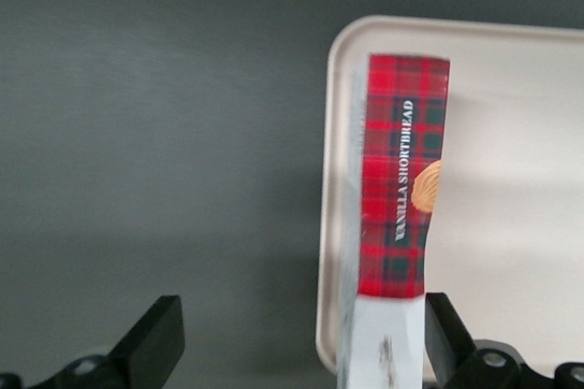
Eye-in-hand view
I need to move sideways to line up with the tray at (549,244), and the move is 0.18 meters right.
The tray lies ahead of the gripper tips, along the gripper axis, by 0.16 meters.
